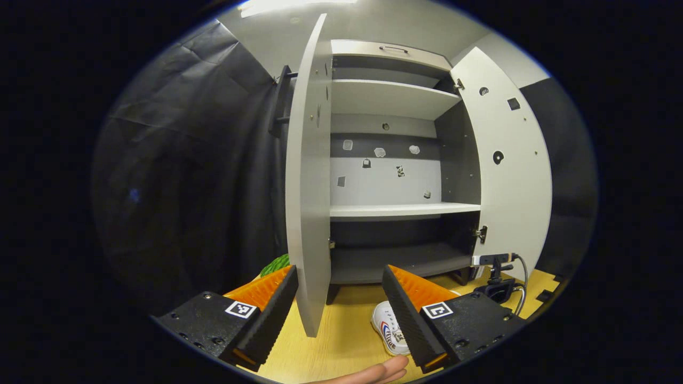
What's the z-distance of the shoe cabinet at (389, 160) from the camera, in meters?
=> It's about 0.640 m away.
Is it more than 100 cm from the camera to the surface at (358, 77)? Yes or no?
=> No.
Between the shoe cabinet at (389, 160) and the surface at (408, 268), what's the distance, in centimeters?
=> Roughly 45.1 cm.
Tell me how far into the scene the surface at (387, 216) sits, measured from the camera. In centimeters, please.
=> It's roughly 60.5 cm from the lens.
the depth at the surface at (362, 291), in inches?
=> The camera is 17.3 in from the surface at (362, 291).
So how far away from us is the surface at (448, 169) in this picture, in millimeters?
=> It's roughly 576 mm from the lens.
